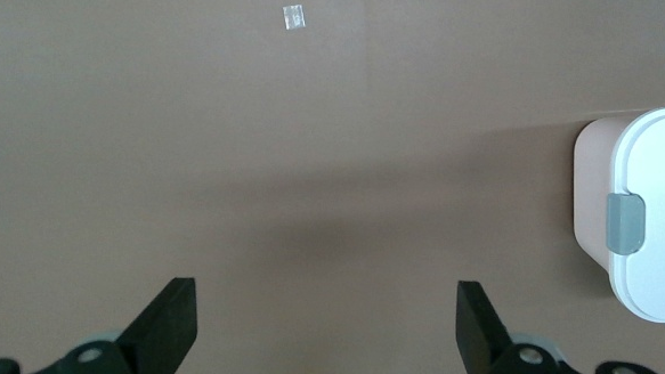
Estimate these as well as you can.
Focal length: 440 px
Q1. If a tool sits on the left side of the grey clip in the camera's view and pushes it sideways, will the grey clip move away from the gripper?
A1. yes

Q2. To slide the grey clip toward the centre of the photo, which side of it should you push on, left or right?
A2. right

